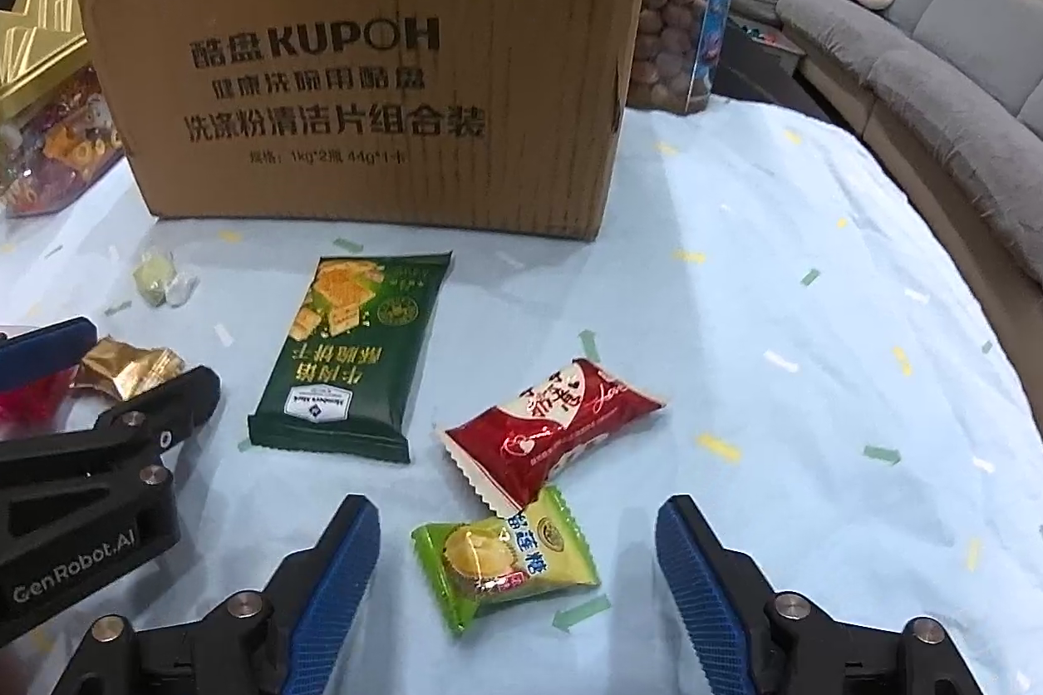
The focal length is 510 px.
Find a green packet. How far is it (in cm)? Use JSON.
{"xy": [341, 378], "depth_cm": 14.6}
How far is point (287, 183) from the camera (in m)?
0.194
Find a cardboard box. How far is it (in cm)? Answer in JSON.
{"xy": [406, 41], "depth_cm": 14.1}
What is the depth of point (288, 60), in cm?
14.7
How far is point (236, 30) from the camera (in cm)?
13.5
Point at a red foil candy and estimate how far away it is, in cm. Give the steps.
Position in the image: (526, 438)
Edge pixels: (469, 480), (611, 374)
Size in the image = √((611 - 469)² + (480 - 374)²) = 177 px
Actual size ≈ 4.9 cm
Depth = focal length × actual size / size in the image = 510 × 4.9 / 177 = 14.1 cm
